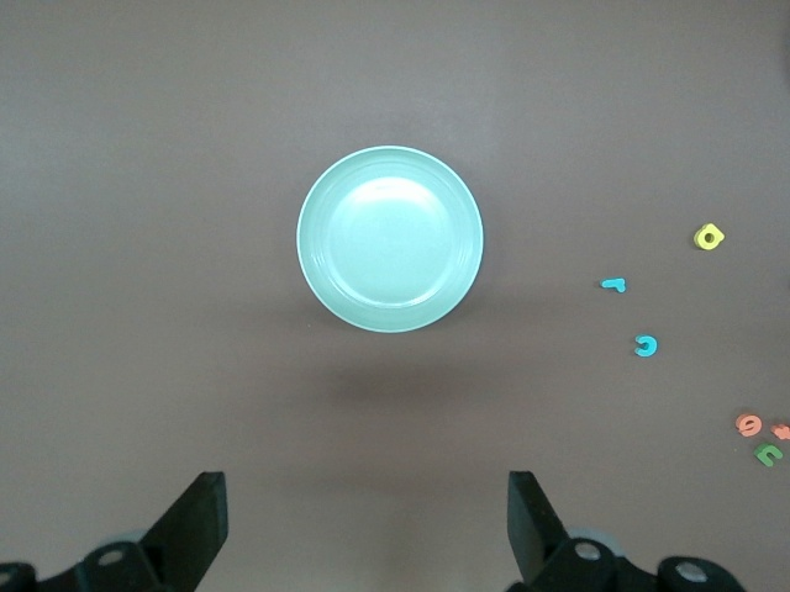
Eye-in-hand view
Prompt: How far are you from the plate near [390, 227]? Measure from the fingertips. Give it in cm. Leave out the unit.
Response: 38.6

